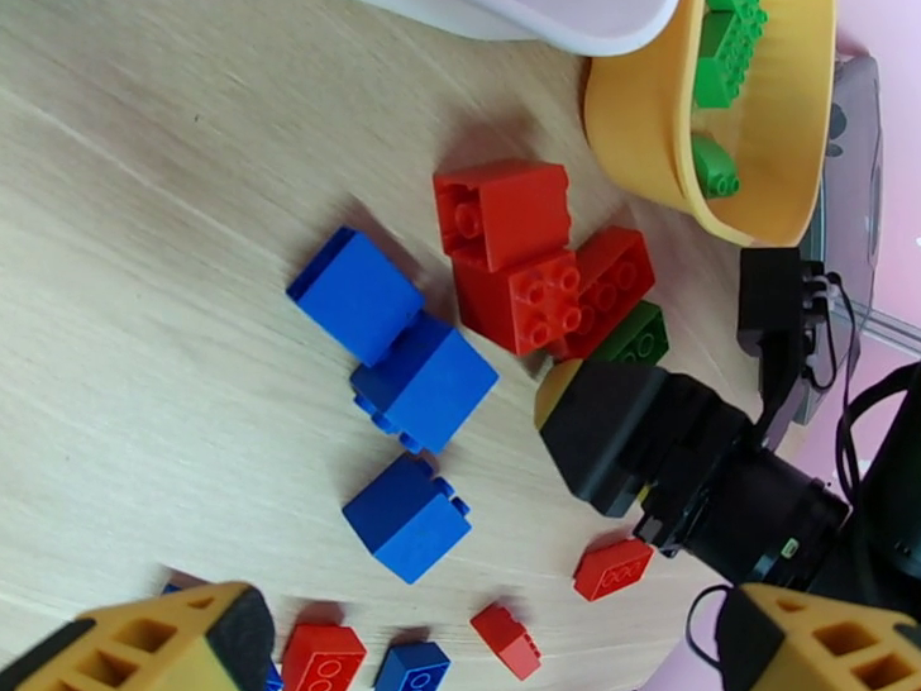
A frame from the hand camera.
fingertips → the green brick @ (638, 341):
0.200 meters.
hand move to the glossy blue plastic brick @ (414, 670):
Left: 0.043 meters, down: 0.182 meters, forward: 0.089 meters.
wrist-cam end effector alignment to the yellow tray @ (642, 119):
Right: 0.056 meters, up: 0.083 meters.
end effector approach distance the yellow tray @ (642, 119):
0.143 meters.
